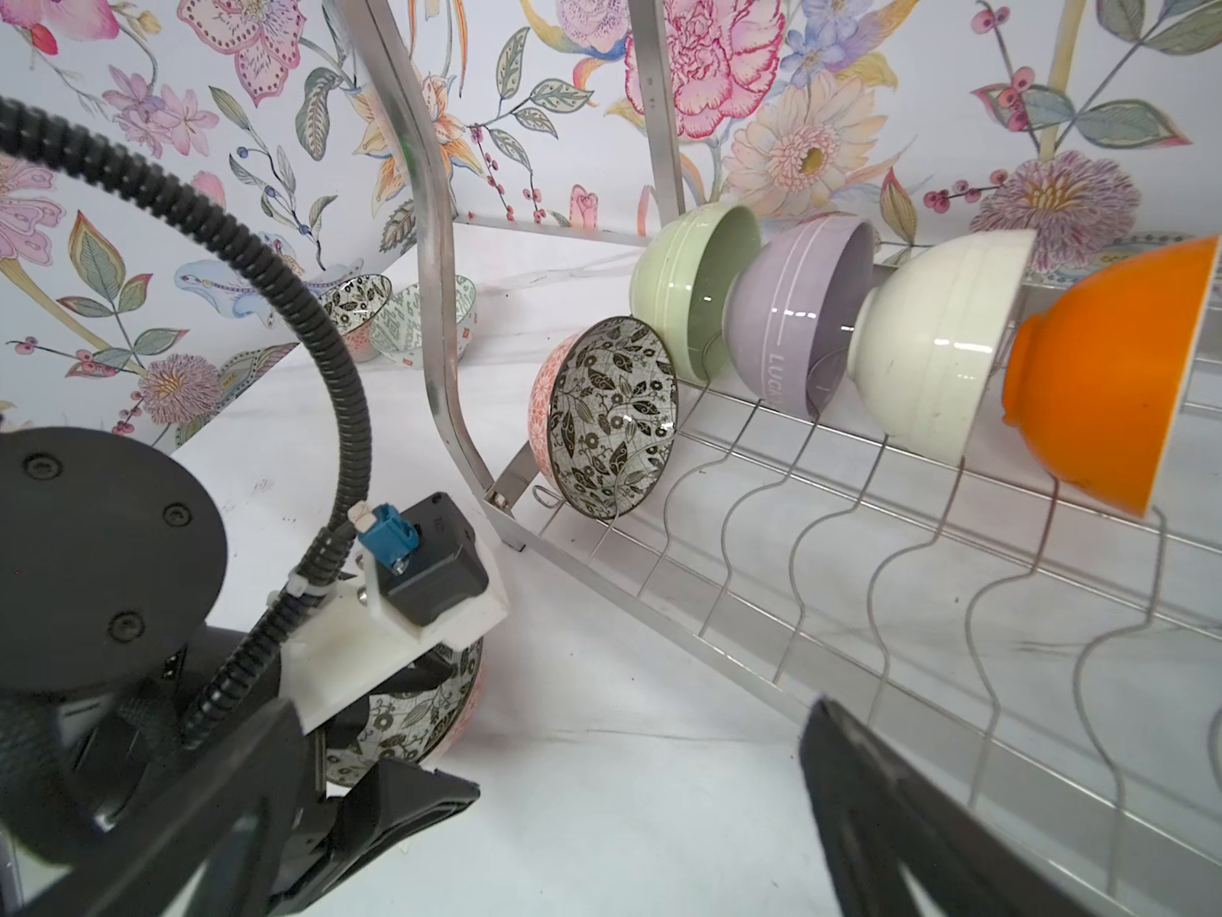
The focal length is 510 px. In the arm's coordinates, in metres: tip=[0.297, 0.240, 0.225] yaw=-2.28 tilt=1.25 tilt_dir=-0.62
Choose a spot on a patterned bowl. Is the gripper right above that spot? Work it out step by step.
Patterned bowl: at (614, 393)
Going straight down, the gripper lands at: (670, 870)
Error right in the picture: about 0.011 m (as if seen from straight overhead; perspective puts the point's pixel left of the landing spot)
Error up in the picture: about 0.243 m
Picture right, in the arm's axes = (cos(yaw), sin(yaw)) = (cos(-2.28), sin(-2.28)) = (-0.651, -0.759)
Picture up, in the arm's axes = (-sin(yaw), cos(yaw)) = (0.759, -0.651)
Move = error right * picture right + error up * picture up = 0.011 * (-0.651, -0.759) + 0.243 * (0.759, -0.651) = (0.177, -0.167) m
Target = tip + move = (0.297, 0.240) + (0.177, -0.167) = (0.474, 0.073) m
Distance to move = sqrt(0.177^2 + (-0.167)^2) = 0.243 m
Lined up (within 0.02 m)? 0.243 >= 0.02, so no
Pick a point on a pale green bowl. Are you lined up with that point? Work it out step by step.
Pale green bowl: at (706, 246)
Going straight down, the gripper lands at: (670, 870)
Error right in the picture: about 0.085 m
Error up in the picture: about 0.262 m
Picture right, in the arm's axes = (cos(yaw), sin(yaw)) = (cos(-2.28), sin(-2.28)) = (-0.651, -0.759)
Picture up, in the arm's axes = (-sin(yaw), cos(yaw)) = (0.759, -0.651)
Move = error right * picture right + error up * picture up = 0.085 * (-0.651, -0.759) + 0.262 * (0.759, -0.651) = (0.144, -0.235) m
Target = tip + move = (0.297, 0.240) + (0.144, -0.235) = (0.441, 0.005) m
Distance to move = sqrt(0.144^2 + (-0.235)^2) = 0.276 m
Lined up (within 0.02 m)? 0.276 >= 0.02, so no
